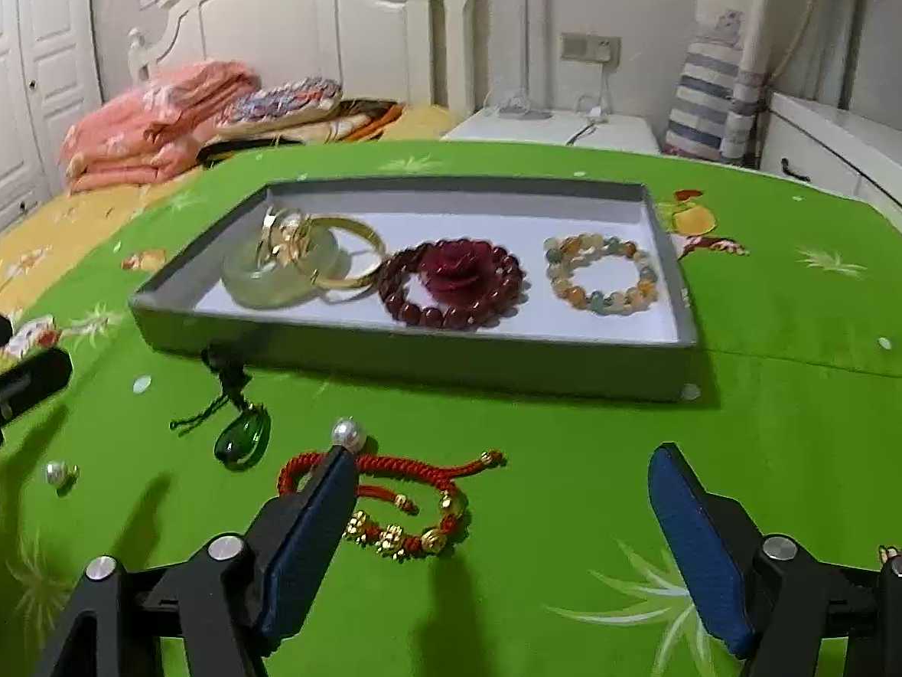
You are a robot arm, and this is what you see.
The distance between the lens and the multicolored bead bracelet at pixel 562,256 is 26.5 centimetres.
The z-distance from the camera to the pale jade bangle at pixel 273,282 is 24.4 centimetres.
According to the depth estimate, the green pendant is 17.1 centimetres from the camera.
